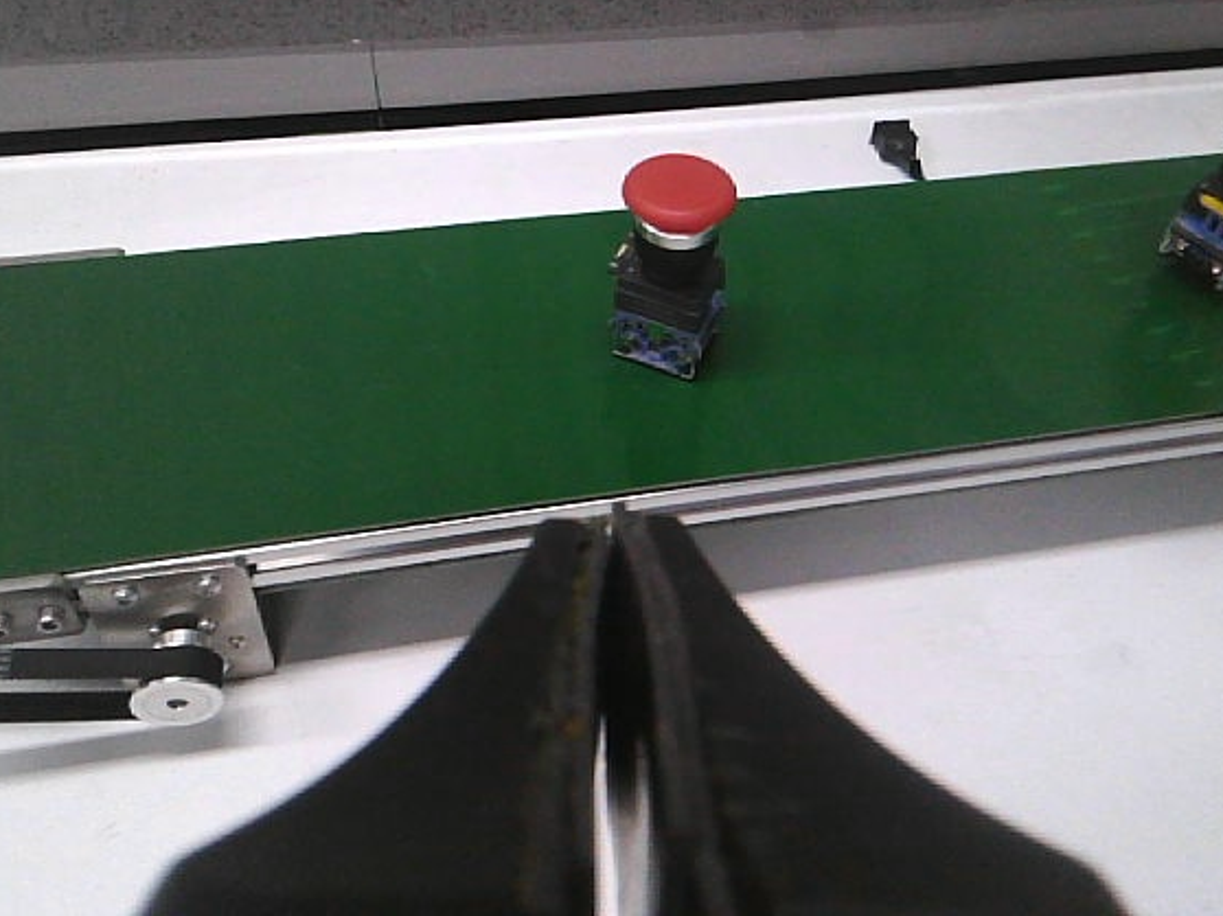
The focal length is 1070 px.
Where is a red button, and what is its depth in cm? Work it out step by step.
Pixel: (678, 193)
Edge pixels: (623, 193), (735, 193)
Size in the image = 735 - 623 = 112 px
True size ≈ 3.5 cm
Depth = focal length · true size / size in the image = 1070 · 3.5 / 112 = 33.4 cm
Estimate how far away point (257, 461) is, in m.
0.359
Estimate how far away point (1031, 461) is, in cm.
37.7
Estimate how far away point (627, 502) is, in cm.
35.2
